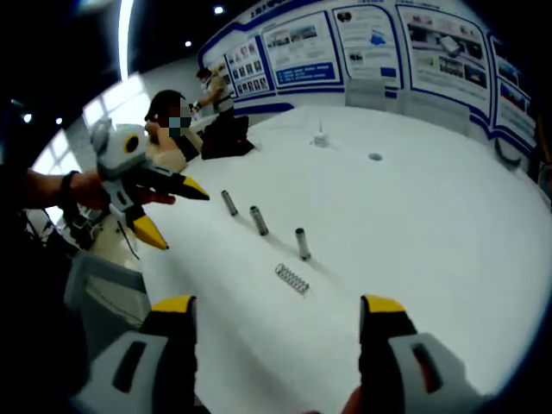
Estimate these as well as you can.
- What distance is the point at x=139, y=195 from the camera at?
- approx. 8.2 inches
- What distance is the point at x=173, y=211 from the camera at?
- approx. 17.4 inches
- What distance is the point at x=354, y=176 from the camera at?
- approx. 14.6 inches
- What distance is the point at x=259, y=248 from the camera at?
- approx. 11.3 inches
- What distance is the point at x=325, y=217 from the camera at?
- approx. 11.9 inches
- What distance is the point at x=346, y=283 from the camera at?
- approx. 8.3 inches
